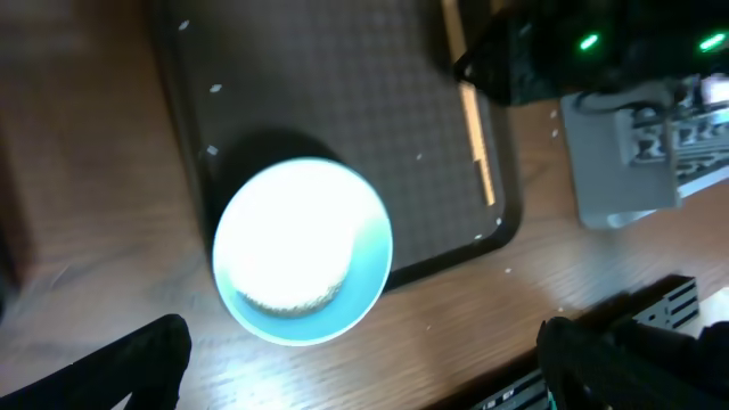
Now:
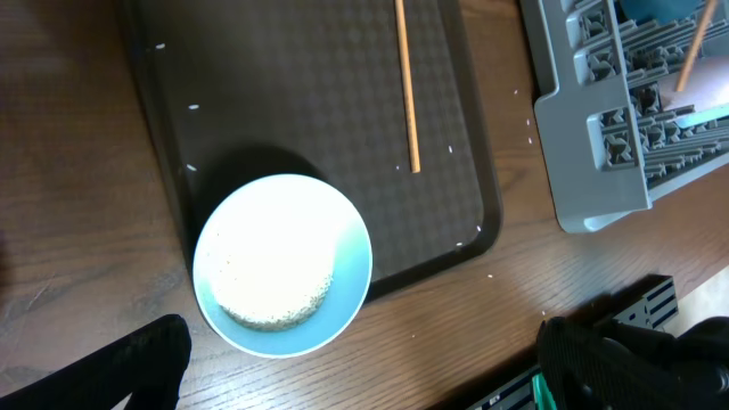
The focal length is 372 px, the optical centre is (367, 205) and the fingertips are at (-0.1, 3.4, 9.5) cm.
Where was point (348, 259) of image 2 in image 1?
[366, 248]
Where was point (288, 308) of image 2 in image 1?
[305, 295]
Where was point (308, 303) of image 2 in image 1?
[324, 292]
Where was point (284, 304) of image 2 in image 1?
[301, 292]
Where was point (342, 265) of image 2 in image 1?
[360, 255]
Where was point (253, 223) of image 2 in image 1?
[273, 208]
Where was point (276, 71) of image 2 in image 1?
[298, 56]
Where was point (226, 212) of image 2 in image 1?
[246, 196]
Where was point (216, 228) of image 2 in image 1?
[237, 213]
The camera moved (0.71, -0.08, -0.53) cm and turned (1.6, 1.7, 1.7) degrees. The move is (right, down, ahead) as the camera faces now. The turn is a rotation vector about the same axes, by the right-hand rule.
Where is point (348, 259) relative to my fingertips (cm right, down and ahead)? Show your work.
Match in image 1: (366, 248)
Lens distortion: small
Without the rotation = (366, 248) rotated by (-1.6, -1.7, -1.7) degrees = (356, 259)
Parallax in x = 356 − 348 = 8 px, too small to triangulate
Estimated depth ≈ 28.3 cm
Right of the camera = (x − centre x) × depth ÷ focal length = (348 − 367) × 28.3 ÷ 372 = -1.4 cm
Down from the camera = (y − centre y) × depth ÷ focal length = (259 − 205) × 28.3 ÷ 372 = 4.1 cm
From the fingertips = (right, down, depth) − fingertips = (-1.4, 4.1, 28.3) − (-0.1, 3.4, 9.5) = (-1.3, 0.7, 18.8) cm
If I closed now, would that point be between the fingertips? no
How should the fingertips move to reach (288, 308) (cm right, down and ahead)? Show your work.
Match in image 1: (305, 295)
Lens distortion: small
Without the rotation = (305, 295) rotated by (-1.6, -1.7, -1.7) degrees = (296, 309)
Parallax in x = 296 − 288 = 8 px, too small to triangulate
Estimated depth ≈ 27.3 cm
Right of the camera = (x − centre x) × depth ÷ focal length = (288 − 367) × 27.3 ÷ 372 = -5.8 cm
Down from the camera = (y − centre y) × depth ÷ focal length = (308 − 205) × 27.3 ÷ 372 = 7.6 cm
From the fingertips = (right, down, depth) − fingertips = (-5.8, 7.6, 27.3) − (-0.1, 3.4, 9.5) = (-5.7, 4.2, 17.8) cm
If I closed now, would that point be between the fingertips? no
